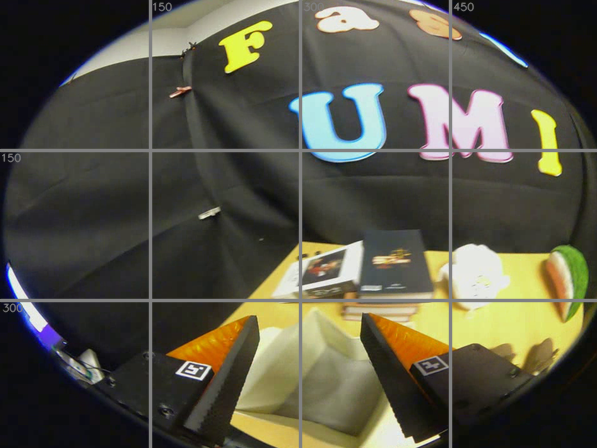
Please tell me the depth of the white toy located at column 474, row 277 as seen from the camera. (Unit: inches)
approx. 13.4 inches
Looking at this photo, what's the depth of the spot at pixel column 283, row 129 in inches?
approx. 28.8 inches
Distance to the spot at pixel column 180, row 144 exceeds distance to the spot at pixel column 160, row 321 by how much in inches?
approx. 5.6 inches
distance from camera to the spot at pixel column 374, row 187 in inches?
approx. 27.7 inches
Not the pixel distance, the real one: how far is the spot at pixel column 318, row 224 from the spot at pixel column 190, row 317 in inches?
approx. 29.9 inches
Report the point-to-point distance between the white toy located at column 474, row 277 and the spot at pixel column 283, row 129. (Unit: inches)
approx. 32.4 inches
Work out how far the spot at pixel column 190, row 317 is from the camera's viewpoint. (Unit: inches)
approx. 30.4 inches
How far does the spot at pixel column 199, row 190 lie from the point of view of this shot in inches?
approx. 35.0 inches
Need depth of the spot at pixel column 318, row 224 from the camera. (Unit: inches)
approx. 33.9 inches
